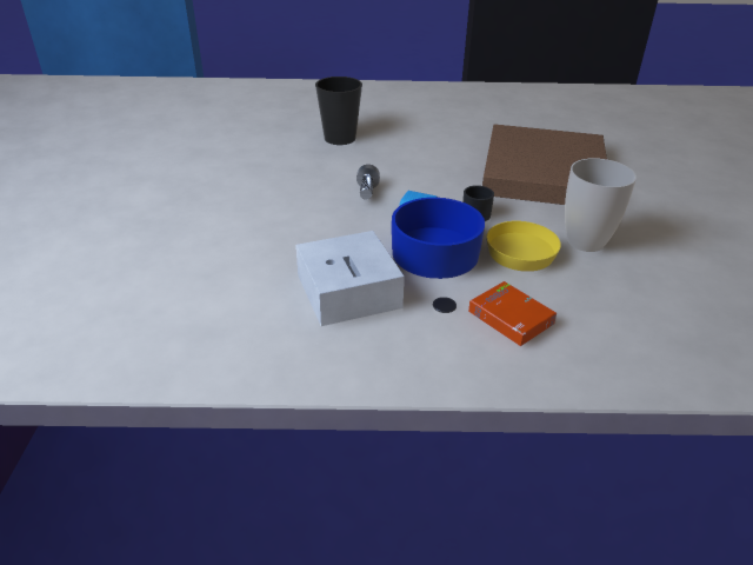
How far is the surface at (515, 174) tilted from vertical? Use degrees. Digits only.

88

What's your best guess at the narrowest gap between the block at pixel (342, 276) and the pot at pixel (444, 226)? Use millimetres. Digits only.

21

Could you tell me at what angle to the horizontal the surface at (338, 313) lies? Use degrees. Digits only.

90

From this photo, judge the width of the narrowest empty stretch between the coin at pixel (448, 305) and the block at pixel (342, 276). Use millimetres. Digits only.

31

